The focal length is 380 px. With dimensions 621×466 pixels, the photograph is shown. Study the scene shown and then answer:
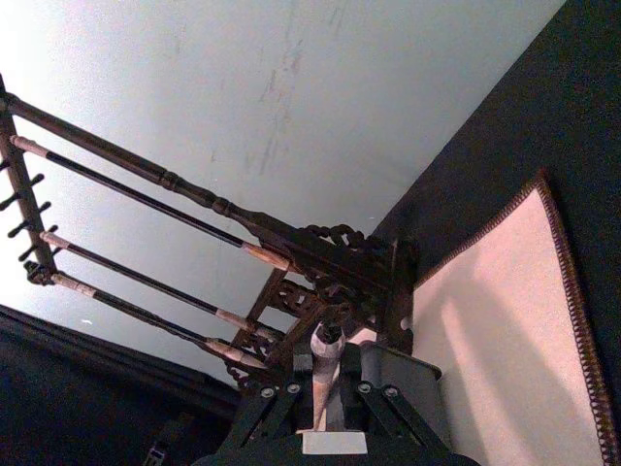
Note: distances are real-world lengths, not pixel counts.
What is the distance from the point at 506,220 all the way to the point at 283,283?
182 mm

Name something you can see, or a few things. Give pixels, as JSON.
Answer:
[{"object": "handle", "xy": [327, 383]}]

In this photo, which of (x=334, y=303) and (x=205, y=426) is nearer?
(x=334, y=303)

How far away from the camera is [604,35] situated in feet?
0.692

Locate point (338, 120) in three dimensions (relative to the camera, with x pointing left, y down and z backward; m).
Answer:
(-0.030, -0.115, -0.389)

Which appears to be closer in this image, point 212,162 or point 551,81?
point 551,81

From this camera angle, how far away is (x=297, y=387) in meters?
0.139

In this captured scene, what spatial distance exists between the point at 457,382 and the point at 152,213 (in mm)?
504

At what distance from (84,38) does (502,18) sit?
391 millimetres

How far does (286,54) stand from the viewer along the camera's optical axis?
1.154 ft

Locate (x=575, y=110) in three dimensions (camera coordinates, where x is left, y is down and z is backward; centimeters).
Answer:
(-14.7, -6.8, -20.7)

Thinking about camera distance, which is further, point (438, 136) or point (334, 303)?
point (438, 136)

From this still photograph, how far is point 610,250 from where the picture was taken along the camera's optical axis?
15.2 cm

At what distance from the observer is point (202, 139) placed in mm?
451

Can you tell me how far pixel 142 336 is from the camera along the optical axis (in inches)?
38.89

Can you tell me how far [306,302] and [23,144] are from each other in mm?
249

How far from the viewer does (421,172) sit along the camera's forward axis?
0.410 m

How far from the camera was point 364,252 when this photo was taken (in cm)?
30.7
